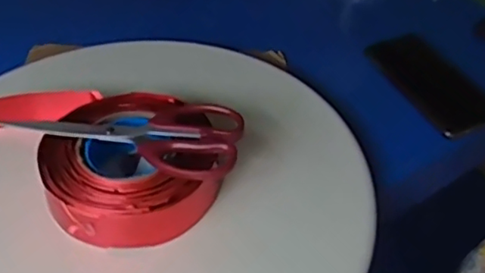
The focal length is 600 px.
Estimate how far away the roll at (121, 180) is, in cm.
49.6
